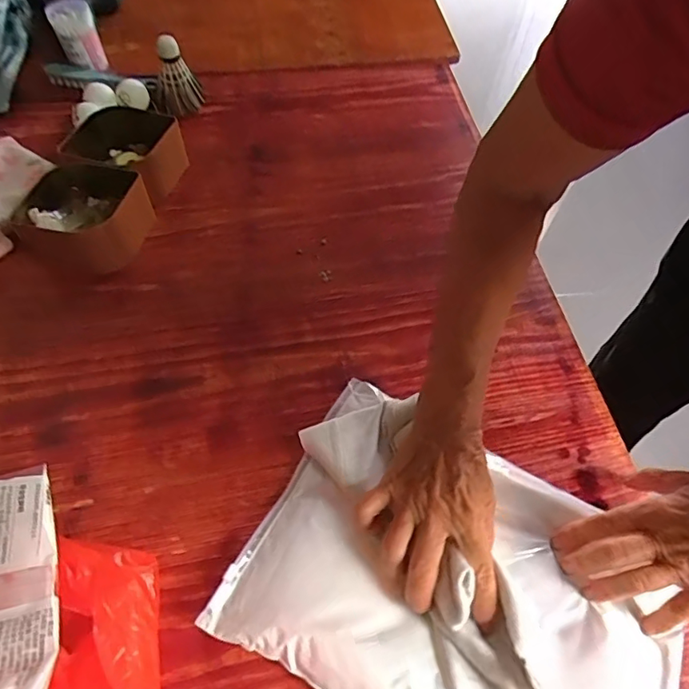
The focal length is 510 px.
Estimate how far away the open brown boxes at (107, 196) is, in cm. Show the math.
Opposite edges: (163, 114), (54, 265)
True size ≈ 20.4 cm
Size in the image = sqrt((163 - 54)^2 + (265 - 114)^2) = 186 px
Distance = focal length * true size / size in the image = 510 * 20.4 / 186 = 55.9 cm
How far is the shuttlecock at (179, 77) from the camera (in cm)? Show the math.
Opposite edges: (159, 35), (191, 114)
True size ≈ 10.9 cm
Size in the image = sqrt((191 - 159)^2 + (114 - 35)^2) = 85 px
Distance = focal length * true size / size in the image = 510 * 10.9 / 85 = 65.4 cm
